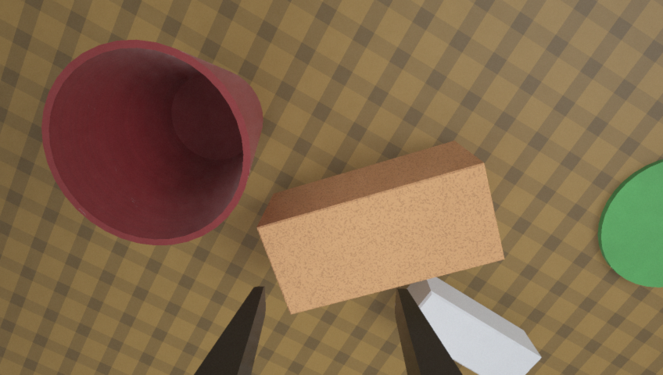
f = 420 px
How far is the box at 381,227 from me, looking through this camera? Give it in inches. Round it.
approx. 9in
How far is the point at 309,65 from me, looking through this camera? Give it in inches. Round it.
approx. 10in
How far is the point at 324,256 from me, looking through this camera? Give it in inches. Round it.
approx. 9in
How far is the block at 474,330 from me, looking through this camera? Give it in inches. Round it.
approx. 11in
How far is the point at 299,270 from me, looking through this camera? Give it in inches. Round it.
approx. 9in
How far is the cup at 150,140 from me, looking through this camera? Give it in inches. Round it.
approx. 10in
